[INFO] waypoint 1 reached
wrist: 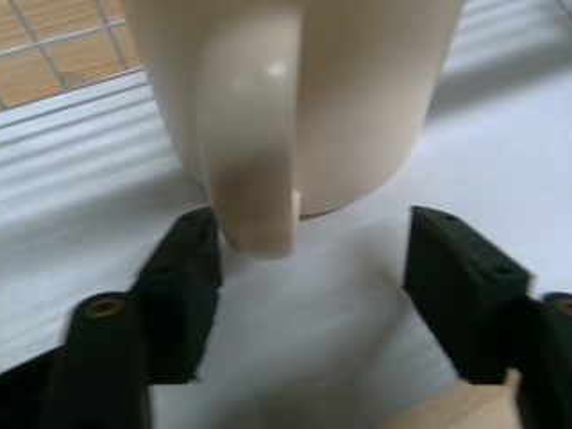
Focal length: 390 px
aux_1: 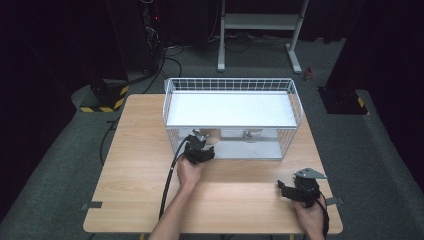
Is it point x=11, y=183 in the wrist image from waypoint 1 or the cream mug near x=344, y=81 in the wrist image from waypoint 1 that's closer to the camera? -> The nearer one is the cream mug near x=344, y=81 in the wrist image from waypoint 1.
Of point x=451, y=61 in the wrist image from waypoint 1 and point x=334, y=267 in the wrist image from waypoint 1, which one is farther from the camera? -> Probably point x=451, y=61 in the wrist image from waypoint 1.
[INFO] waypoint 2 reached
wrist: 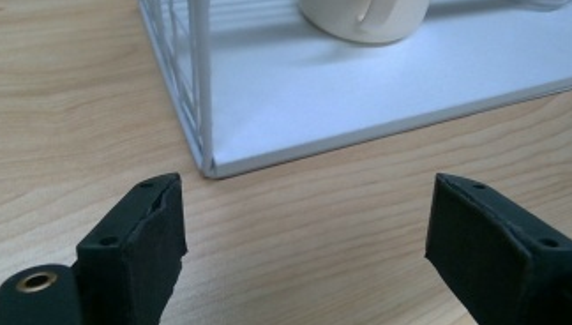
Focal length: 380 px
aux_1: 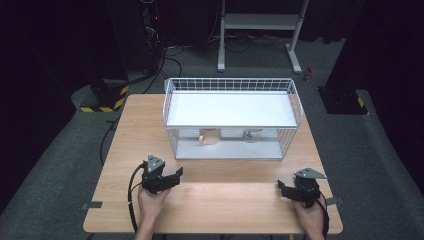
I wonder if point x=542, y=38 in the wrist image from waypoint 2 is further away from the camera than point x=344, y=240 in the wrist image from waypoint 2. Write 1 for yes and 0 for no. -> 1
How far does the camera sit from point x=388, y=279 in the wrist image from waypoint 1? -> Approximately 0.114m.
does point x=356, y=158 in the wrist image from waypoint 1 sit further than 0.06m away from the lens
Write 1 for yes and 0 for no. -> 1
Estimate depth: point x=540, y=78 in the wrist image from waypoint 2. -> Approximately 0.246m.
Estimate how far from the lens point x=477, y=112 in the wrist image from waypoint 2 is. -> 0.239m.
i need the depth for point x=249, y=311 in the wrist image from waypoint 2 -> The depth is 0.148m.
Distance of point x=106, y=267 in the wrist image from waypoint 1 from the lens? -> Somewhere near 0.117m.
